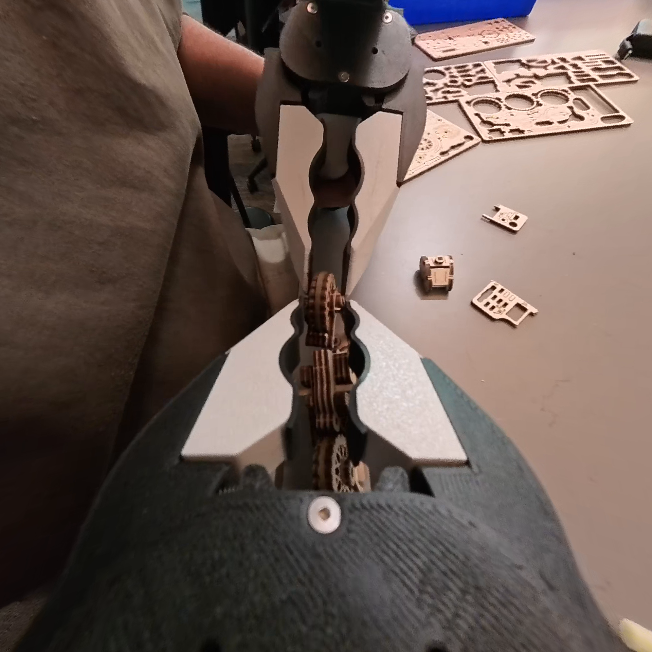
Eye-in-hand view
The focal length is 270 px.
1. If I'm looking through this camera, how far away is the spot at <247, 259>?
24.3 centimetres or so.
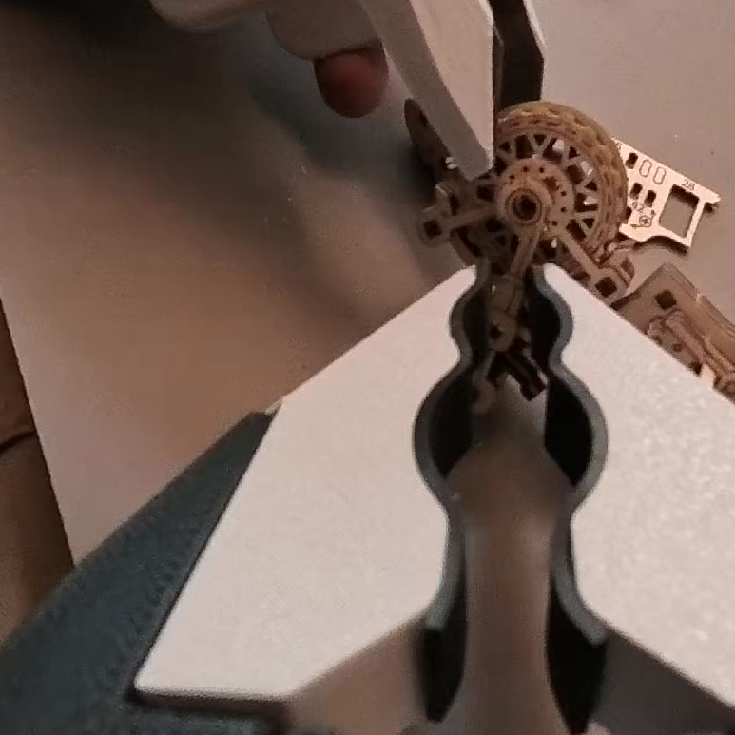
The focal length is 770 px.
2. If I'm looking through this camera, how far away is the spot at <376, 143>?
20.2 centimetres or so.
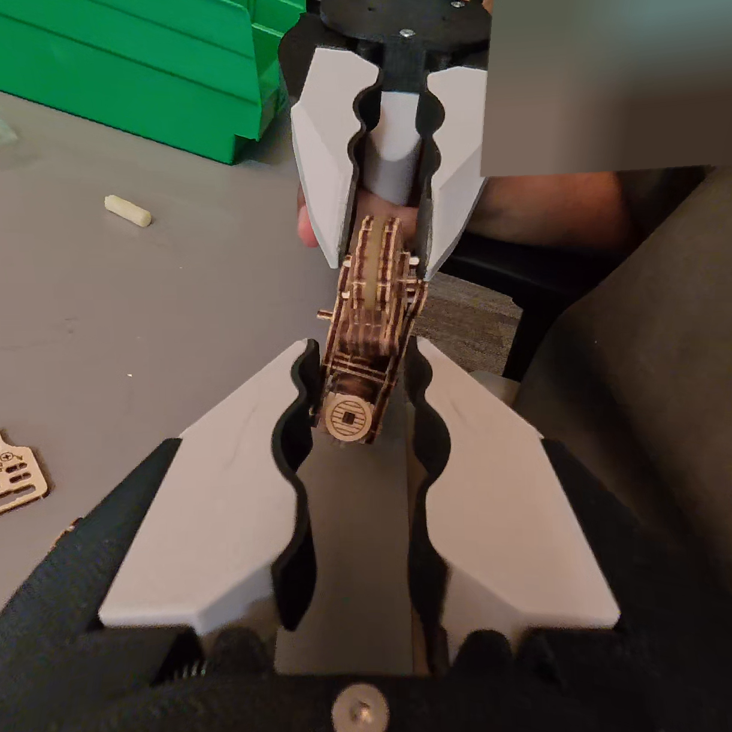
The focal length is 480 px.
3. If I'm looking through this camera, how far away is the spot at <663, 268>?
20.2 centimetres or so.
